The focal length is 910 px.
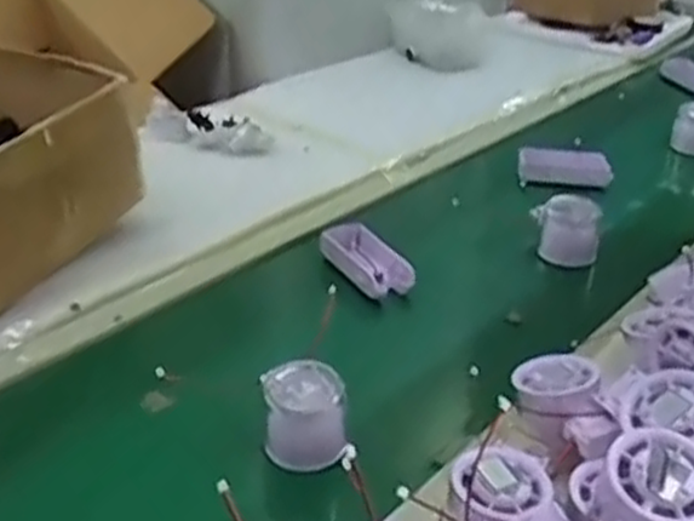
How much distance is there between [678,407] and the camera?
1.740 feet

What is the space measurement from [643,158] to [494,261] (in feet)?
1.19

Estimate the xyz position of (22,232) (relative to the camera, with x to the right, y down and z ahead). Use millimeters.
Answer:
(-268, -24, 761)

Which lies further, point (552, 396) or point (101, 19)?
point (101, 19)

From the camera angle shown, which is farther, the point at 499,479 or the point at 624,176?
the point at 624,176

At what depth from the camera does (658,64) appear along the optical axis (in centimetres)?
142.1

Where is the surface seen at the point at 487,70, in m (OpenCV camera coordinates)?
(0.223, -0.300, 1.440)

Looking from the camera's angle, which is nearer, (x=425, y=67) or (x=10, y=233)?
(x=10, y=233)

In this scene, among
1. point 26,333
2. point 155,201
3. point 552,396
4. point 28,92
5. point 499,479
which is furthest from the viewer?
point 155,201

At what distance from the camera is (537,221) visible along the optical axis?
3.022ft

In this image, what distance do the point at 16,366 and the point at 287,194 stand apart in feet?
1.60

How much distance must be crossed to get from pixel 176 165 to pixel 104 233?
0.26 metres

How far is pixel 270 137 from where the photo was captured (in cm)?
110.9

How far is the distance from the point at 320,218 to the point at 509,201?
0.659 feet

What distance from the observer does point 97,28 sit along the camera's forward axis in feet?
4.48

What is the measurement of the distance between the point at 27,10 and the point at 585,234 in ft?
3.13

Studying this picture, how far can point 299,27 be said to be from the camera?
1430mm

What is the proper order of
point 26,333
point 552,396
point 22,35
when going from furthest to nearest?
point 22,35, point 26,333, point 552,396

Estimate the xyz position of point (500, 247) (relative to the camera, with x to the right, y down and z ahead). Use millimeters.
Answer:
(156, -13, 922)

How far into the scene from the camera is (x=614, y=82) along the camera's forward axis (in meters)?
1.29

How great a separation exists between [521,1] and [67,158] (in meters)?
1.21

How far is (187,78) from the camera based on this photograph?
1341 millimetres

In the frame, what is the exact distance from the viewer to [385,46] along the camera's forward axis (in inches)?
57.01
